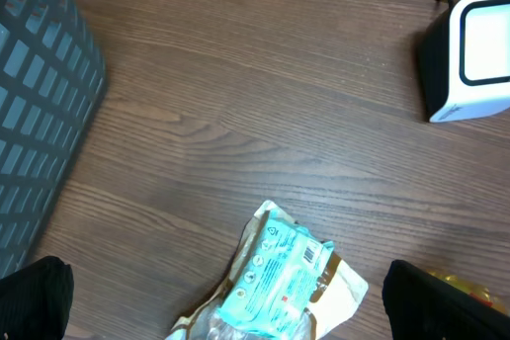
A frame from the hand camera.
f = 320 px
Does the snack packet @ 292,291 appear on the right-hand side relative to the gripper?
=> yep
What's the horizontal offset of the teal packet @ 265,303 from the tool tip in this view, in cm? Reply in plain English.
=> The horizontal offset in the image from the tool tip to the teal packet @ 265,303 is 4.5 cm to the right.
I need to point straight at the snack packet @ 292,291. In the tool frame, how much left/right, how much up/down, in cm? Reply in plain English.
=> The sideways and vertical offset from the gripper's axis to the snack packet @ 292,291 is 7.3 cm to the right and 19.3 cm down.
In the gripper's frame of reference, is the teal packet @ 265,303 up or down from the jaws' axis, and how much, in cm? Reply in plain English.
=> In the gripper frame, the vertical correction needed to align with the teal packet @ 265,303 is 20.3 cm down.
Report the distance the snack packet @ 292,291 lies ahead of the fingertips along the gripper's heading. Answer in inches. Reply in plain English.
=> The fingertips would come level with the snack packet @ 292,291 after a forward move of 6.7 in.
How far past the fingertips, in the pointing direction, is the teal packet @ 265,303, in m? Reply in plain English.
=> Depth-wise, along the approach, the teal packet @ 265,303 lies in front of the fingers by 0.161 m.
